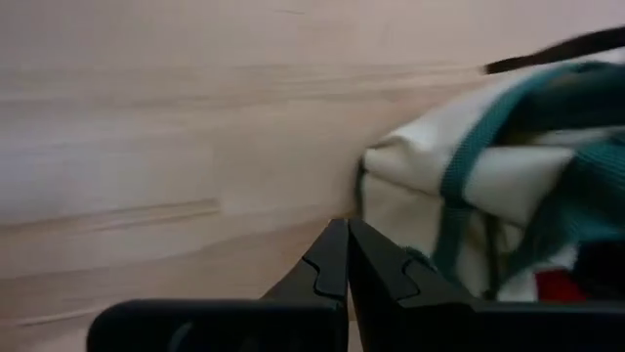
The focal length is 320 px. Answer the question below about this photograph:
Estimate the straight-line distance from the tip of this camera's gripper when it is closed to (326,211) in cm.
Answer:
10.9

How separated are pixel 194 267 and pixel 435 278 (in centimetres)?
17.3

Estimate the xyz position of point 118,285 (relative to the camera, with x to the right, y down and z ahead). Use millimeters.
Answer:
(-118, 64, 189)

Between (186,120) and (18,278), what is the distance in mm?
127

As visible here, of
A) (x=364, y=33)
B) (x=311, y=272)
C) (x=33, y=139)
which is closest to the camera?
(x=311, y=272)

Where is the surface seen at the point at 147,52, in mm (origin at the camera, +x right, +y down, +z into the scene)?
(-94, -72, 177)

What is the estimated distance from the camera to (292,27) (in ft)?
0.64

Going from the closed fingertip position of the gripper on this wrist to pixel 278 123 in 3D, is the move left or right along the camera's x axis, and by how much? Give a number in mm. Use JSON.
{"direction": "left", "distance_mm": 33}

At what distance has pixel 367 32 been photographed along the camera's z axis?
8.23 inches

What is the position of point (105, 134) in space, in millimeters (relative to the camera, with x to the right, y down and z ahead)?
(-118, -25, 177)

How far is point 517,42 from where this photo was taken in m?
0.24

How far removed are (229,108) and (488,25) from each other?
19.8 centimetres

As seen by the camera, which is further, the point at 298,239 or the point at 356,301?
the point at 298,239

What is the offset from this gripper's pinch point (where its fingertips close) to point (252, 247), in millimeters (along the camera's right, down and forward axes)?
(-51, 26, 98)

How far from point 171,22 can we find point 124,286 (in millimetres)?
158

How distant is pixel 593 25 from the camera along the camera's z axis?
257mm

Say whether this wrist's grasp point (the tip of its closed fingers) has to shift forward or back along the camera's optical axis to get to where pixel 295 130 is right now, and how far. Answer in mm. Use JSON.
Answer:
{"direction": "forward", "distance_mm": 96}

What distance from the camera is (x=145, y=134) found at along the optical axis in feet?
0.60

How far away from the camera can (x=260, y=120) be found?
199 millimetres

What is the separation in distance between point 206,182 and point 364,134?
10.9 centimetres

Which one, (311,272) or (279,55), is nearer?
(311,272)

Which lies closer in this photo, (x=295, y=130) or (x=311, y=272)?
(x=311, y=272)

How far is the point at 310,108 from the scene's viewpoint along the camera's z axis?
0.676 feet

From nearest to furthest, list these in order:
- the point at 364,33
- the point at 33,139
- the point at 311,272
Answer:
the point at 311,272 < the point at 33,139 < the point at 364,33

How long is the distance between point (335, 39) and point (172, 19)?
9.8cm

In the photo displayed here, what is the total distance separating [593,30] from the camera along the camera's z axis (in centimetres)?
25.8

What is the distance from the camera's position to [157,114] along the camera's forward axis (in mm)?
183
